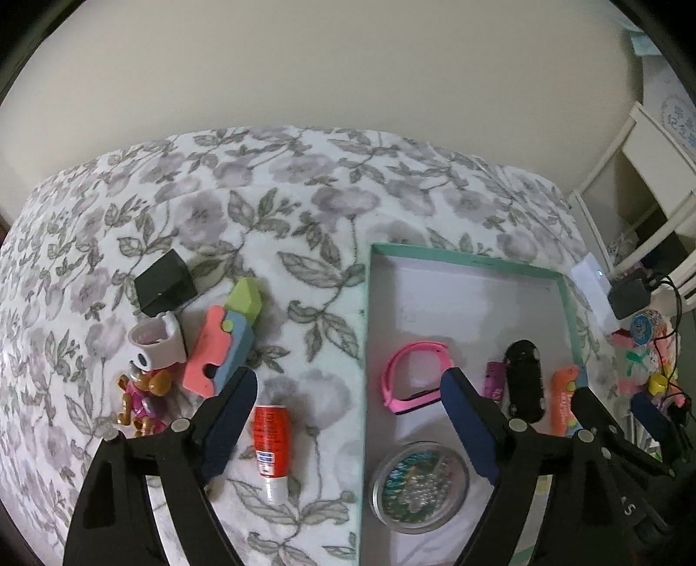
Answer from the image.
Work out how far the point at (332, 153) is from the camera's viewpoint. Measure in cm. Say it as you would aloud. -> thirty centimetres
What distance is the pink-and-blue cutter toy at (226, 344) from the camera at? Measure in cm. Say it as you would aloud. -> eighteen centimetres
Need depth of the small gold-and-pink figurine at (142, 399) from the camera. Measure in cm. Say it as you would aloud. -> fifteen centimetres
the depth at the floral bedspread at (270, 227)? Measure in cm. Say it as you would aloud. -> twenty-five centimetres
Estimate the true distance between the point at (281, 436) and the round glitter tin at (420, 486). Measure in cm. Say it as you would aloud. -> ten centimetres
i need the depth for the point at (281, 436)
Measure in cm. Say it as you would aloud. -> sixteen centimetres
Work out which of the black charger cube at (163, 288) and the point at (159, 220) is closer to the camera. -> the black charger cube at (163, 288)
